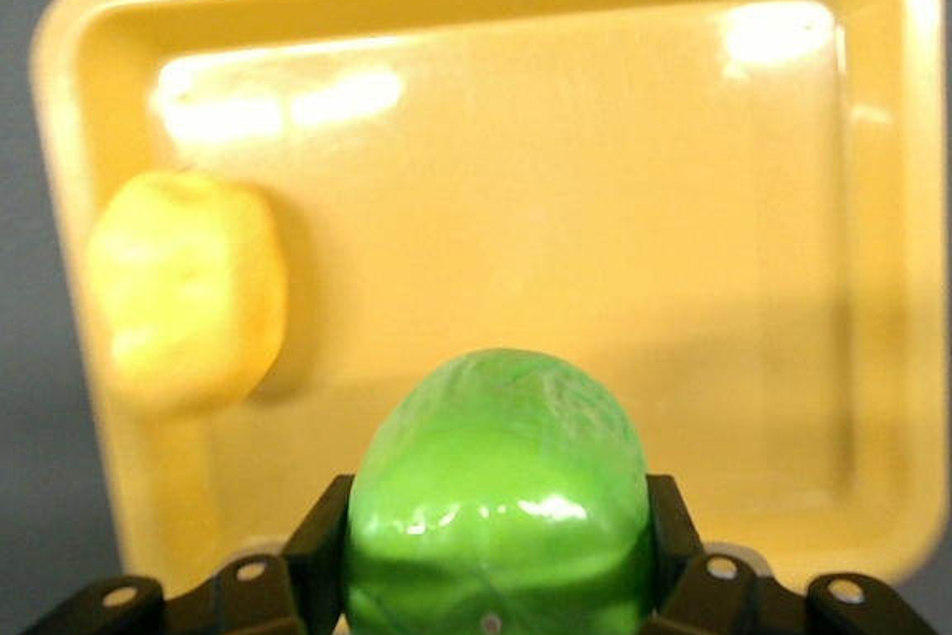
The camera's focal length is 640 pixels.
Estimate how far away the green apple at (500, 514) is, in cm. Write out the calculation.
True size ~ 6.2 cm
Edges: (347, 514), (650, 514)
Apparent size = 650 - 347 = 303 px
Distance = focal length * true size / apparent size = 640 * 6.2 / 303 = 13.1 cm
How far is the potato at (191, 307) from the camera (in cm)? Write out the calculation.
True size ~ 9.1 cm
Edges: (167, 170), (209, 405)
Apparent size = sqrt((209 - 167)**2 + (405 - 170)**2) = 239 px
Distance = focal length * true size / apparent size = 640 * 9.1 / 239 = 24.4 cm
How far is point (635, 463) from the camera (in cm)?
13.9
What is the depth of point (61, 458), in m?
0.29
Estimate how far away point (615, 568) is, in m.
0.12
